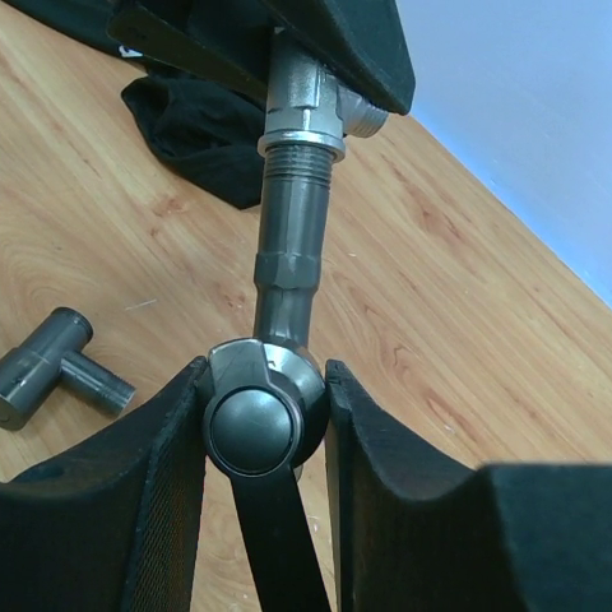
- gripper left or right of the fitting located at (307, 109)?
- Left.
- In this photo, would you say the held faucet located at (291, 242) is down or up from the fitting located at (307, 109)?
- Down.
